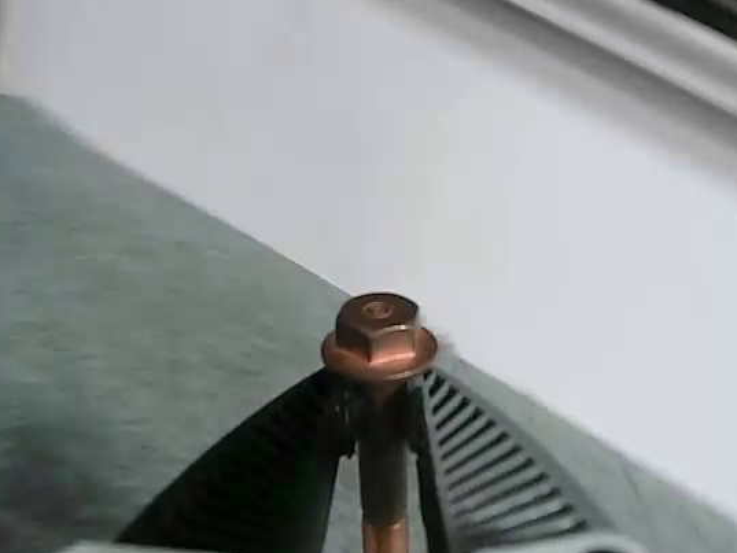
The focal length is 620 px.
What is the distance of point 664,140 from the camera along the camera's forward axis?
403 mm

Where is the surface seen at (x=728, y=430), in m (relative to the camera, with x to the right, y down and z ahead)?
(0.262, 0.112, 0.444)

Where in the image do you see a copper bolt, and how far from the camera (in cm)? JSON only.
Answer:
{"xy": [383, 471], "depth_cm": 12.7}

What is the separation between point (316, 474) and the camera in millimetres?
99

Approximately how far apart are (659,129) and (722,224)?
3.01 inches

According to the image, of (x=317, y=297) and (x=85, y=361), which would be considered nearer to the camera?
(x=85, y=361)

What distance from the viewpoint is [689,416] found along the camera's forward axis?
44.8cm

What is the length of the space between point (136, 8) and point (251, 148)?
0.430ft

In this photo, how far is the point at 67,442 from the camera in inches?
10.69

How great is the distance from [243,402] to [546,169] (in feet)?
0.830

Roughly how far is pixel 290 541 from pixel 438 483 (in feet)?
0.075

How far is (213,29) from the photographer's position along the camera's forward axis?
457mm

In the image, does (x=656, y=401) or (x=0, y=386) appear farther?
(x=656, y=401)

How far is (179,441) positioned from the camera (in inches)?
11.80

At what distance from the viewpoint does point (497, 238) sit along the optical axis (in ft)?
1.464

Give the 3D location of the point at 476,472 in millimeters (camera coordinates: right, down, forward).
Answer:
(16, 30, 93)

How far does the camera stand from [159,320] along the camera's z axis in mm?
383

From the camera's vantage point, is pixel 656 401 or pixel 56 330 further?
pixel 656 401
